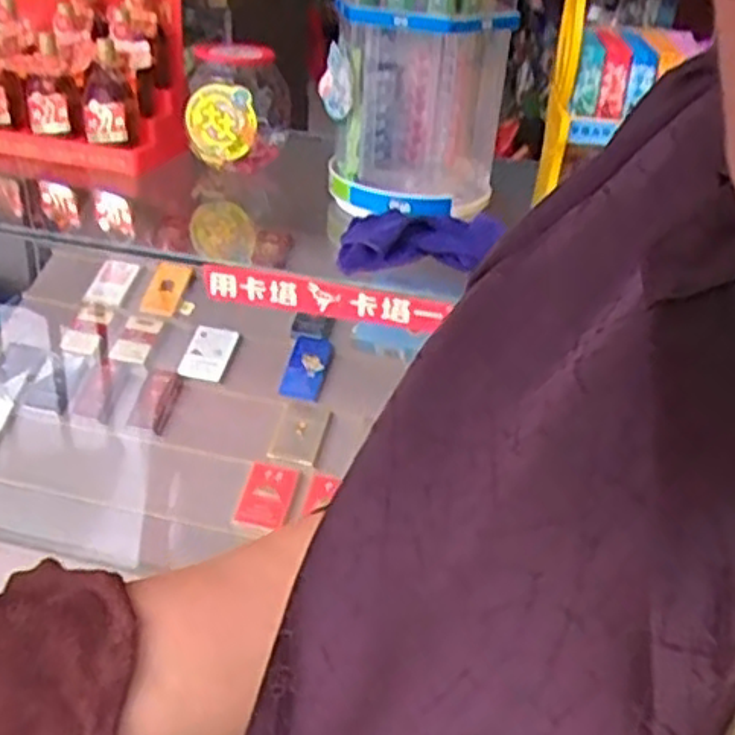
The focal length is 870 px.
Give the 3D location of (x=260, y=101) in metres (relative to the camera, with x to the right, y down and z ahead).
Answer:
(-0.147, -0.367, 1.196)

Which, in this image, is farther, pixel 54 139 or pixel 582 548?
pixel 54 139

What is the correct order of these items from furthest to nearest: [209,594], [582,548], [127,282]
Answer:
[127,282] → [209,594] → [582,548]

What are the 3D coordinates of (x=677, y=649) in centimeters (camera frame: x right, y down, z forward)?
(5.2, 4.7, 14.5)

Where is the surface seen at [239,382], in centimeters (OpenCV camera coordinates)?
(-19.1, 2.3, 129.4)

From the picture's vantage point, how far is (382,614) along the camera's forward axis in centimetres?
24.0

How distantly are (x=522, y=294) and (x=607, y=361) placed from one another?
0.057m

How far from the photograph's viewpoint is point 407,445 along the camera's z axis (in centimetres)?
26.9

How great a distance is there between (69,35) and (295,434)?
2.066 feet

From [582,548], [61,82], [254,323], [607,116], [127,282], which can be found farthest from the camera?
[127,282]

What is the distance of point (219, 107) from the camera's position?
1156 mm

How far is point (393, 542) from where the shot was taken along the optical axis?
0.833 ft

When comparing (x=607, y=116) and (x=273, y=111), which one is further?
(x=273, y=111)

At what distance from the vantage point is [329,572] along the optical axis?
261mm

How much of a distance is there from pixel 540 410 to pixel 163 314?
1229mm

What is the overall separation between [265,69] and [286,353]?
1.352 ft

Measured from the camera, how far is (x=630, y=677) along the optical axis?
0.619 ft

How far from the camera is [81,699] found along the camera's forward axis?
0.289m

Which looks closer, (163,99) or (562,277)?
(562,277)

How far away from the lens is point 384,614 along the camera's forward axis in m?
0.240

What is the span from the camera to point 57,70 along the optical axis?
1174mm

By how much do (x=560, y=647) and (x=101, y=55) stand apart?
1167mm
